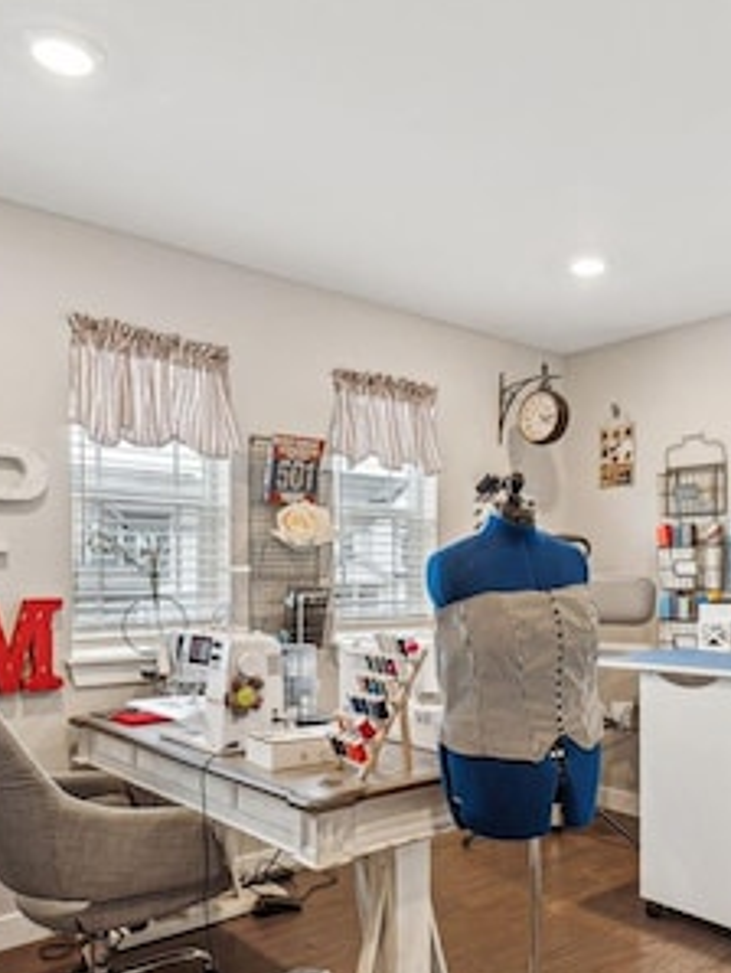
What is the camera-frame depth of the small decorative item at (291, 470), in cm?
367.4
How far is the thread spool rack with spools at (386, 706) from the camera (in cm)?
211.9
